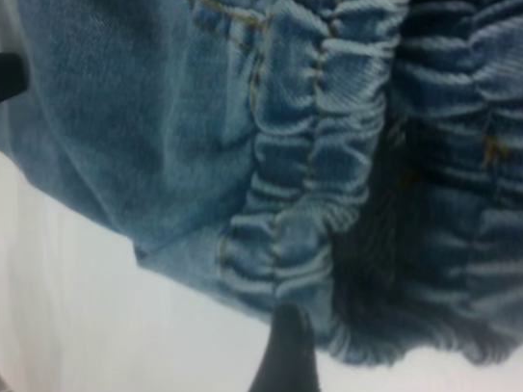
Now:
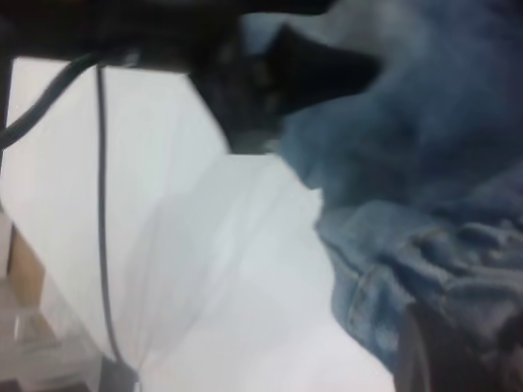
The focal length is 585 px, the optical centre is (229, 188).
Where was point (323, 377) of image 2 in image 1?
[137, 366]
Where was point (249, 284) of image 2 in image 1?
[76, 304]
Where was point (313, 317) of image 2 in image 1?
[114, 314]
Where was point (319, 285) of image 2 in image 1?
[106, 282]
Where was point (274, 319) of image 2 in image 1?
[97, 328]
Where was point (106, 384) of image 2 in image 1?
out of view
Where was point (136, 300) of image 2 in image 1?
[31, 354]
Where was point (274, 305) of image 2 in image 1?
[93, 316]
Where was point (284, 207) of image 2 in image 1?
[67, 221]
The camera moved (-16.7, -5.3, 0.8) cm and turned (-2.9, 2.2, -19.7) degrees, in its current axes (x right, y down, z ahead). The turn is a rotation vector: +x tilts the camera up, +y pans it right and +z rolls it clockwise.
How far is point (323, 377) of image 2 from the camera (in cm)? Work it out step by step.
Match in image 1: (137, 366)
Lens distortion: small
With the camera's turn undone = (137, 366) rotated by (2.9, -2.2, 19.7) degrees = (66, 291)
Parallax in x = 66 − 323 = -257 px
Pixels from centre = 66 − 229 = -163 px
Depth = (focal length × move right − pixels from centre × move ahead) ÷ parallax = (585 × (-16.7) − (-163) × 0.8) ÷ (-257) = (-9769.5 − (-130.4)) ÷ (-257) = -9639.1 ÷ (-257) = 37.5 cm
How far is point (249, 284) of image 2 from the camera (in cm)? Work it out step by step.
Match in image 1: (76, 304)
Lens distortion: small
With the camera's turn undone = (76, 304) rotated by (2.9, -2.2, 19.7) degrees = (28, 213)
Parallax in x = 28 − 249 = -221 px
Pixels from centre = 28 − 229 = -201 px
Depth = (focal length × move right − pixels from centre × move ahead) ÷ parallax = (585 × (-16.7) − (-201) × 0.8) ÷ (-221) = (-9769.5 − (-160.8)) ÷ (-221) = -9608.7 ÷ (-221) = 43.5 cm
